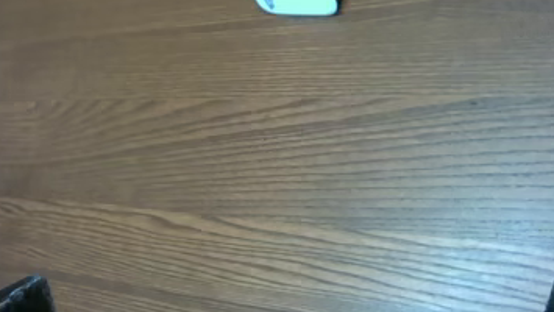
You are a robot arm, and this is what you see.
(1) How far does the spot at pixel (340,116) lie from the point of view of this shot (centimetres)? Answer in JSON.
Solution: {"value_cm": 47}
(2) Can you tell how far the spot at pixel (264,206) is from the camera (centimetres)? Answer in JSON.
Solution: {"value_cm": 47}
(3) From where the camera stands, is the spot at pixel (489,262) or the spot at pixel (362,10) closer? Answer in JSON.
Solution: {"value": "spot at pixel (489,262)"}
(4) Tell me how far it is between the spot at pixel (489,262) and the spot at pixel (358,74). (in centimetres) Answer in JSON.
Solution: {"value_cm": 20}
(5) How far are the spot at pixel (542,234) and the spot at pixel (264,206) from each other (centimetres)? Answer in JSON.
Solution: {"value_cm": 23}
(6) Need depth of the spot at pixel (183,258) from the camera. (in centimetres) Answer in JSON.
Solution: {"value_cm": 49}
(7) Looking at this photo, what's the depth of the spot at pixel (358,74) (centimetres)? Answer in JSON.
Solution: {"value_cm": 47}
